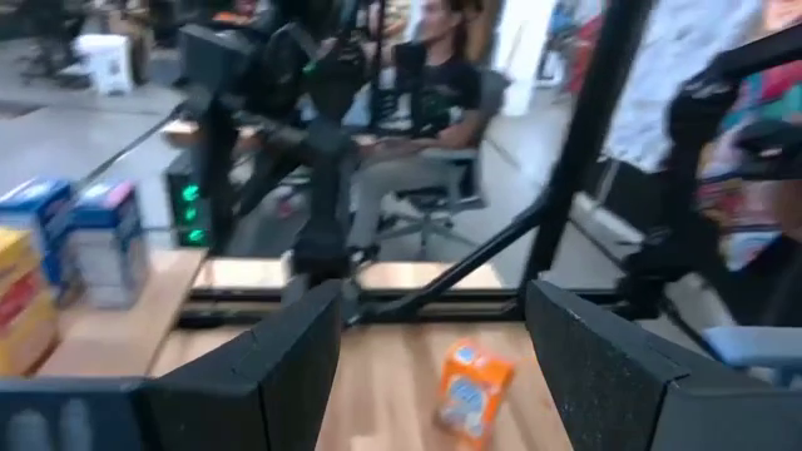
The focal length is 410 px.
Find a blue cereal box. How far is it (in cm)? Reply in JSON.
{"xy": [107, 219], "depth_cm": 39.8}
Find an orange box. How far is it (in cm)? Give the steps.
Position in the image: (478, 373)
Endpoints: (441, 381), (499, 405)
Apparent size = √((499 − 441)² + (405 − 381)²) = 63 px
Actual size ≈ 7.5 cm
Distance from the camera = focal length × actual size / apparent size = 410 × 7.5 / 63 = 48.8 cm
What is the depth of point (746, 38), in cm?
238.2
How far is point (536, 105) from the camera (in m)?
4.803
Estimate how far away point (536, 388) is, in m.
0.606
